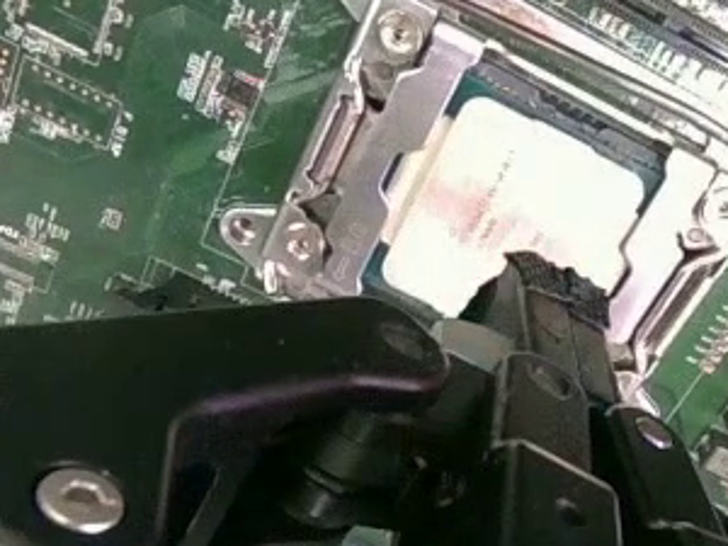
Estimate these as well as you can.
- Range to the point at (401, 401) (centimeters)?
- Around 10.4 cm.
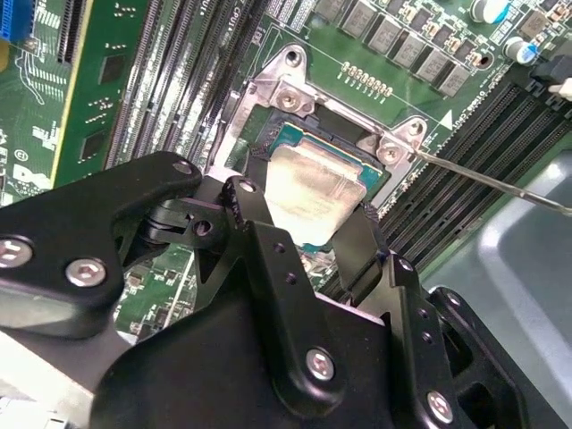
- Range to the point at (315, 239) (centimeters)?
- Around 15.9 cm.
